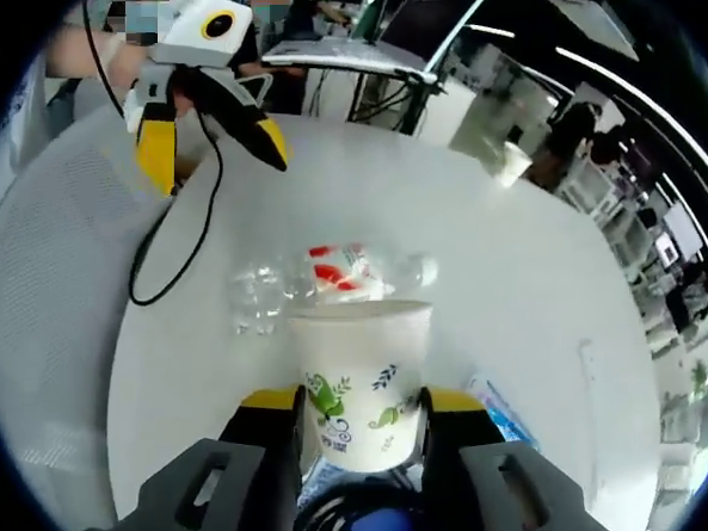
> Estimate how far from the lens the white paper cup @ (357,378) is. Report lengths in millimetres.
88
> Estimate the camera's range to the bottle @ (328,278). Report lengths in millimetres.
168
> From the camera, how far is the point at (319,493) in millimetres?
115
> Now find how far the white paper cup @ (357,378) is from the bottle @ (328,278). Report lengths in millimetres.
89
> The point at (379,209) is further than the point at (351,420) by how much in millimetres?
214
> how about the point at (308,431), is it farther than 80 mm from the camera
Yes.
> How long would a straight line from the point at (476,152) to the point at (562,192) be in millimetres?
1100
